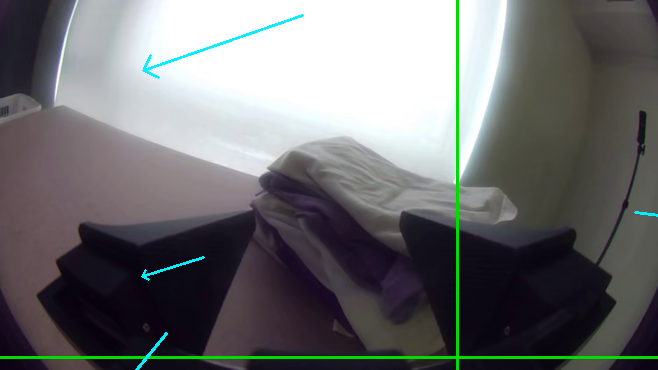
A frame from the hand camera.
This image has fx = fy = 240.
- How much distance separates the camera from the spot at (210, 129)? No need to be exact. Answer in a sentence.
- It's roughly 647 mm from the lens.
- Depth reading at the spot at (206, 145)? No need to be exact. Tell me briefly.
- Roughly 653 mm.
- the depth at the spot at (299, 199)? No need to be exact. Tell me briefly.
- About 262 mm from the camera.
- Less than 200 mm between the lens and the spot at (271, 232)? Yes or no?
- no
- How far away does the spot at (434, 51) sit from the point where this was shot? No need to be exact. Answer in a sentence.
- It's about 651 mm away.
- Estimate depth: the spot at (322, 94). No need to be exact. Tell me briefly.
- 663 mm or so.
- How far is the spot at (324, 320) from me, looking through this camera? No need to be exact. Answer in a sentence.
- That's 225 mm.
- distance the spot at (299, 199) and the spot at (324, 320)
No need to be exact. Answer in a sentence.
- They're about 149 mm apart.
